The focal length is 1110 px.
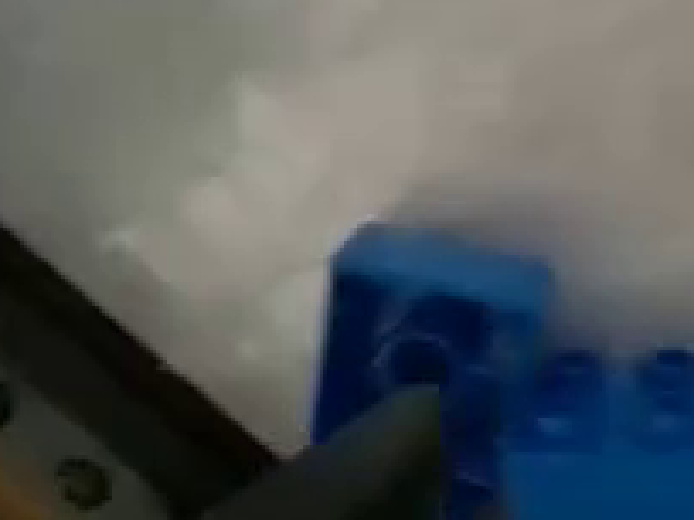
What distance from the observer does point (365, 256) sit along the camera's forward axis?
6.80 inches

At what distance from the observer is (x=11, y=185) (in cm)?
20.4

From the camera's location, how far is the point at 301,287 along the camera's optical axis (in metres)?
0.196

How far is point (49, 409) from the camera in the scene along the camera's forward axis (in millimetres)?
189

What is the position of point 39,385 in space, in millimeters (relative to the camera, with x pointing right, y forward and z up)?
(-48, 191, -20)

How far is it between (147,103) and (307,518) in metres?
0.126

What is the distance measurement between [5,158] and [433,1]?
0.080m

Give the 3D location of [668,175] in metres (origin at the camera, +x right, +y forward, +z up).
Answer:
(0.052, 0.172, 0.014)

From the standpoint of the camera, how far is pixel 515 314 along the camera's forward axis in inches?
6.47

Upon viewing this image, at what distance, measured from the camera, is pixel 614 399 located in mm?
168

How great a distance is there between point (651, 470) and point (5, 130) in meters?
0.123

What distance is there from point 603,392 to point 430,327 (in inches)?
1.17

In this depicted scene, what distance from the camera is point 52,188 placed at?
202 mm

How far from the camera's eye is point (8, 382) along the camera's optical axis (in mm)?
191

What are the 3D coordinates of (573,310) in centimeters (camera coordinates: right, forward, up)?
(3.9, 18.4, -0.9)

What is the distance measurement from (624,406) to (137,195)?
90 mm

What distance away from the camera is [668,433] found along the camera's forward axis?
0.156 metres
